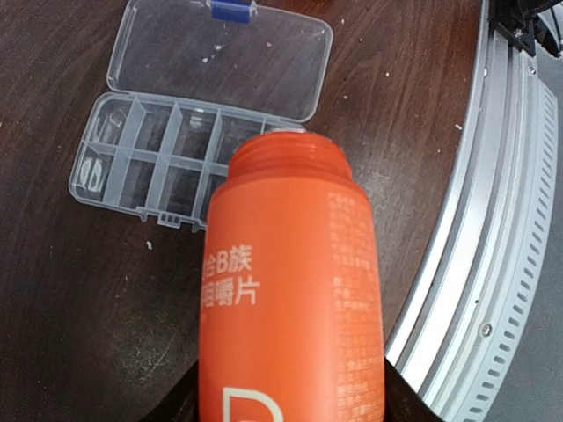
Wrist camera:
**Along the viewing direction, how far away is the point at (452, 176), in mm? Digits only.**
189

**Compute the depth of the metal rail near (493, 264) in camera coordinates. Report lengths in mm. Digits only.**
186

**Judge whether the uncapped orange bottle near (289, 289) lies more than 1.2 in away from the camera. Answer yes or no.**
Yes.

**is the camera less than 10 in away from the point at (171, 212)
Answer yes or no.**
Yes.

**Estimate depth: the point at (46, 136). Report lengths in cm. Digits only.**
14.7

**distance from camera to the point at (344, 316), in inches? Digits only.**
2.4

